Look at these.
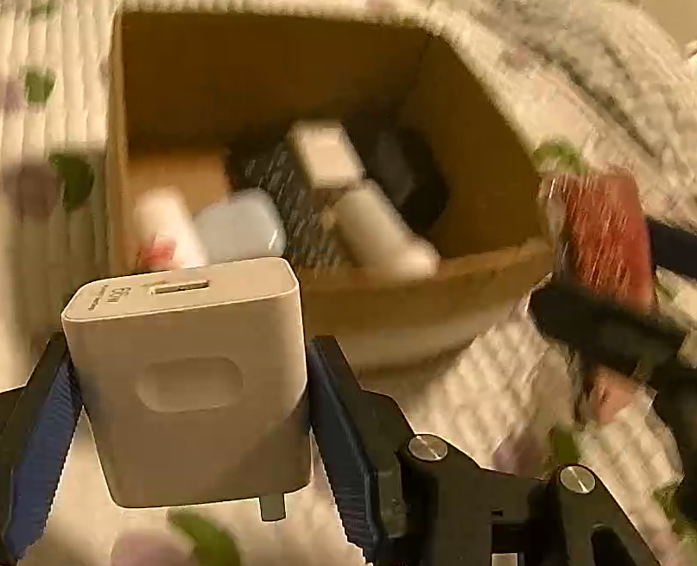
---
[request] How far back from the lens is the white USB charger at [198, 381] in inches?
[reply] 4.0 in
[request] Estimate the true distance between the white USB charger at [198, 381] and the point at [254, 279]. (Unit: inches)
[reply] 0.9 in
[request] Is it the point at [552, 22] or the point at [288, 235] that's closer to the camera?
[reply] The point at [288, 235]
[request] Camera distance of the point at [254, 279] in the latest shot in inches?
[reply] 4.2 in
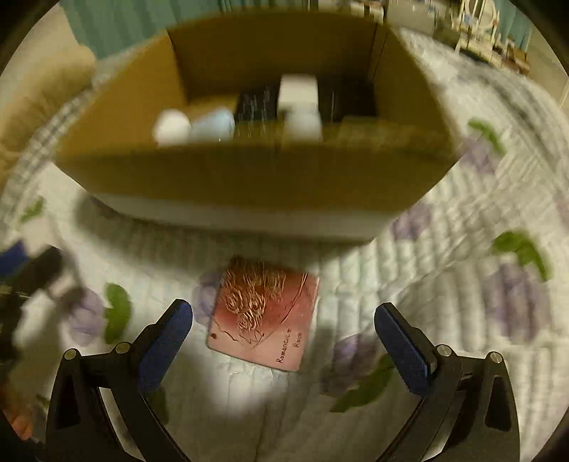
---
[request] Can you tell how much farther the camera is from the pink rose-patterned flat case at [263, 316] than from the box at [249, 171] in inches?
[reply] 2.7 in
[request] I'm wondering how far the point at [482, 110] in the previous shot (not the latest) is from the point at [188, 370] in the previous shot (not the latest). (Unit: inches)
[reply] 10.8 in
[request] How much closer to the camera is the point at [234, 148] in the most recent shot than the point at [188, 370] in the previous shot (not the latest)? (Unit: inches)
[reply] 1.5 in
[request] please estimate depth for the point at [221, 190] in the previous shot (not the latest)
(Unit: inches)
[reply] 13.0 in
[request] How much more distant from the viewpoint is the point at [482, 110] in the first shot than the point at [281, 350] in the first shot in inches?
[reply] 8.4 in
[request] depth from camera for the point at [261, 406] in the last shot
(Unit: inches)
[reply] 4.7 in
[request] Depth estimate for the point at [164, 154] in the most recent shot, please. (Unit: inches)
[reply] 2.6 in
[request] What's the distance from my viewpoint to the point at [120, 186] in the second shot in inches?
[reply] 3.7 in
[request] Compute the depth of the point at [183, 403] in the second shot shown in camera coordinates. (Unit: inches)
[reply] 4.5 in
